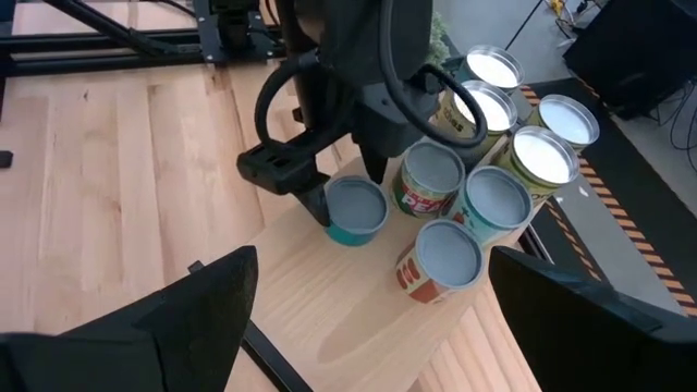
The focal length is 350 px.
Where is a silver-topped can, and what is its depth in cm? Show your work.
Location: (538, 157)
Edge pixels: (513, 135), (562, 185)
Size in the image = sqrt((562 - 513)^2 + (185 - 135)^2) = 70 px
True size ≈ 6.3 cm
Depth = focal length * true size / size in the image = 350 * 6.3 / 70 = 31.5 cm
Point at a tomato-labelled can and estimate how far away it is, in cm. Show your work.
Location: (441, 259)
Edge pixels: (409, 295), (471, 233)
Size in the image = sqrt((471 - 409)^2 + (295 - 233)^2) = 88 px
True size ≈ 8.2 cm
Depth = focal length * true size / size in the image = 350 * 8.2 / 88 = 32.6 cm
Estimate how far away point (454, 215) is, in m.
0.337
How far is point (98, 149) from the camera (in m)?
0.519
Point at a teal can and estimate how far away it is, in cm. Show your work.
Location: (356, 199)
Edge pixels: (356, 245), (358, 177)
Size in the image = sqrt((358 - 356)^2 + (245 - 177)^2) = 68 px
True size ≈ 7.0 cm
Depth = focal length * true size / size in the image = 350 * 7.0 / 68 = 36.0 cm
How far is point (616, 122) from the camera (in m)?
2.125
